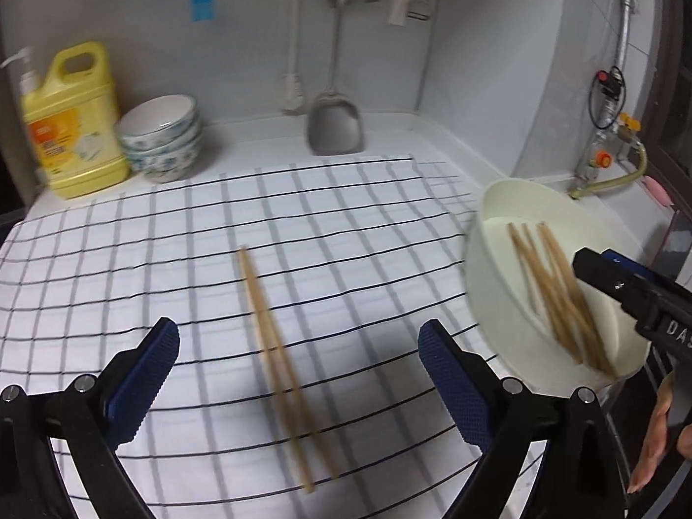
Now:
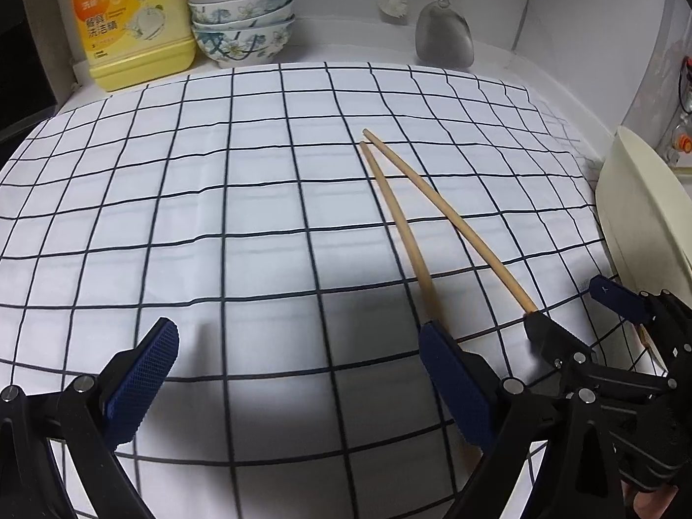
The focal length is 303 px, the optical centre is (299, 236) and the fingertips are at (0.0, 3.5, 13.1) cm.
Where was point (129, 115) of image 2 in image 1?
[82, 229]
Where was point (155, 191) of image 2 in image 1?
[105, 296]
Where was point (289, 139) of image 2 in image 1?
[189, 252]
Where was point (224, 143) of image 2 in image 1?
[147, 258]
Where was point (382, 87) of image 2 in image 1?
[267, 192]
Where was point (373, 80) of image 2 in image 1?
[261, 186]
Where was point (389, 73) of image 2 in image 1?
[275, 176]
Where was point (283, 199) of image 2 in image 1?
[183, 301]
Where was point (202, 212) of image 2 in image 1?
[133, 312]
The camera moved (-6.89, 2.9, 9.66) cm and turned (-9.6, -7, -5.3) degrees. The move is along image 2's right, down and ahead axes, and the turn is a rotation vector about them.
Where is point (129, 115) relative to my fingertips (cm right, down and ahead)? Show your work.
In image 1: (82, 229)
Lens distortion: too large to triangulate
Depth ~ 23.6 cm
Right of the camera ~ -16.0 cm
Down from the camera ~ -11.4 cm
From the fingertips = (right, down, depth) - fingertips = (-16.0, -11.4, 23.6) - (0.0, 3.5, 13.1) = (-16.0, -14.9, 10.5) cm
Between the fingers? no
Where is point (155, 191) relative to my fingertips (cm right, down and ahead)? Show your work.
In image 1: (105, 296)
Lens distortion: too large to triangulate
Depth ~ 18.7 cm
Right of the camera ~ -9.7 cm
Down from the camera ~ -3.1 cm
From the fingertips = (right, down, depth) - fingertips = (-9.7, -3.1, 18.7) - (0.0, 3.5, 13.1) = (-9.7, -6.6, 5.6) cm
Between the fingers? no
